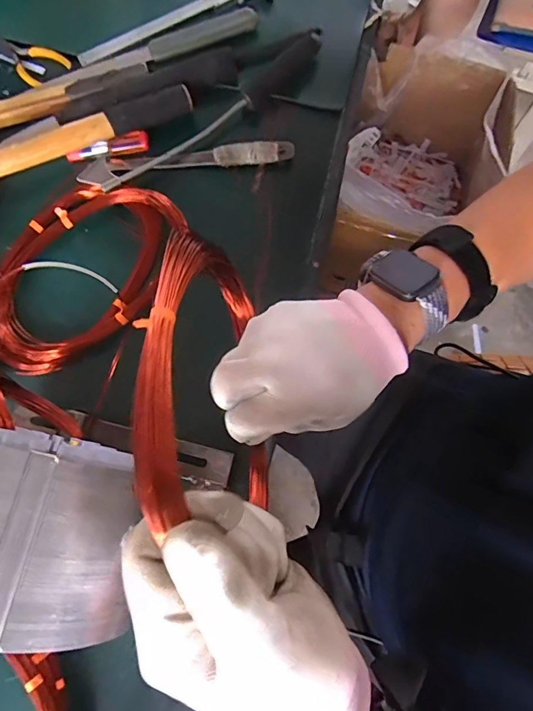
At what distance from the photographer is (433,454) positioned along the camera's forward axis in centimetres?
47.5

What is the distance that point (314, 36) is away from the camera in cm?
49.1

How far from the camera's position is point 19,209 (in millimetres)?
480

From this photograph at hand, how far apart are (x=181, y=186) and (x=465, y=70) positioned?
2.574ft

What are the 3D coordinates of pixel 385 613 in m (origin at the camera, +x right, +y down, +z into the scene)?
(0.099, 0.216, 0.351)

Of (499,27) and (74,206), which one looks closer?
(74,206)

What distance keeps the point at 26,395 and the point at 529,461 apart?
0.35 m

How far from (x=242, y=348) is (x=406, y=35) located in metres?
1.49

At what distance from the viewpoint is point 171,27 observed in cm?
51.5

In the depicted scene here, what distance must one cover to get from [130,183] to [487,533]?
44.6 cm

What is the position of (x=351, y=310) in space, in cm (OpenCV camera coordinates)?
(5.7, -2.9, 29.6)

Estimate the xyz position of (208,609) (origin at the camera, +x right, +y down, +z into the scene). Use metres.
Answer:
(-0.021, 0.095, 0.157)

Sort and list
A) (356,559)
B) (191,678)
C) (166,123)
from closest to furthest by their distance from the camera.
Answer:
(191,678), (356,559), (166,123)

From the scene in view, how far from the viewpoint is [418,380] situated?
0.49 metres

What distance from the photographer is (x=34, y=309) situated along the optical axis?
42.8cm

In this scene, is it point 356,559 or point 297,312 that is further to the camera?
point 356,559

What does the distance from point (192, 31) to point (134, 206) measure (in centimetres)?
22.8

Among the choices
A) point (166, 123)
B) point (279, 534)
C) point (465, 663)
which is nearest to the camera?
point (279, 534)

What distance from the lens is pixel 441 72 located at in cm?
93.7

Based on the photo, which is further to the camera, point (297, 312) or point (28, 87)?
point (28, 87)

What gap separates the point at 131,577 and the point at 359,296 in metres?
0.22

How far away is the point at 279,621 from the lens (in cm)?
15.8

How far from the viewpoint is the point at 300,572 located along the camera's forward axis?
0.22 m
